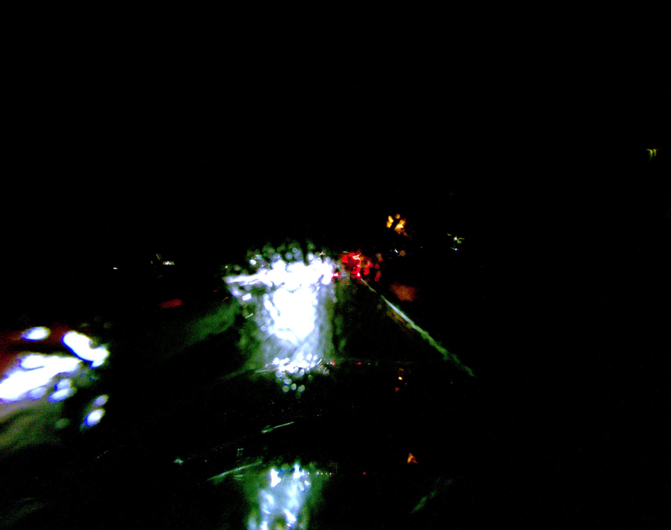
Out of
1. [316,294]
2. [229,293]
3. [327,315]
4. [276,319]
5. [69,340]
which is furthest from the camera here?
[316,294]

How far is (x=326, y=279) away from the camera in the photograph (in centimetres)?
1384

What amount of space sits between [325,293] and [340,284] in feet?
3.38

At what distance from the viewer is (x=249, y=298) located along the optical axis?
5.89 metres

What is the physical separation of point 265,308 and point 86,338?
6.71 meters

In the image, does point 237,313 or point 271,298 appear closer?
point 237,313

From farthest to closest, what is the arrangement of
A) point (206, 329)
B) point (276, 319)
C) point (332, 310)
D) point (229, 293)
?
point (332, 310) → point (276, 319) → point (229, 293) → point (206, 329)

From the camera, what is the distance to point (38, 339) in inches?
91.4

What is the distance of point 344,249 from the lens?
45.5 feet

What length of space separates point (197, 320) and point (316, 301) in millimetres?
6625

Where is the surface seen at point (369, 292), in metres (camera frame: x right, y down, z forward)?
(1.60, 1.54, 13.60)

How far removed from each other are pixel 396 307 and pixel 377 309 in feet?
2.02

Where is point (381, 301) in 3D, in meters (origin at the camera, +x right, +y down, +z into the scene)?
(1.65, 1.50, 9.96)

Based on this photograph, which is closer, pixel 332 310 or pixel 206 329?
pixel 206 329

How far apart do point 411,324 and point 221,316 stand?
4.46 m

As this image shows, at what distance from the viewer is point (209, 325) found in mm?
4224

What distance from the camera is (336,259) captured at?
13950 mm

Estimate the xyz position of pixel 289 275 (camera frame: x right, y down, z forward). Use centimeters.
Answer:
(-361, 82, 1786)

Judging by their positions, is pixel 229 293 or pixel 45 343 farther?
pixel 229 293

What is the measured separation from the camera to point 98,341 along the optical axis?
241cm

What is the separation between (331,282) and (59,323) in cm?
1156

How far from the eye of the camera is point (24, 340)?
228 centimetres

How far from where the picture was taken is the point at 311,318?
7.31 meters
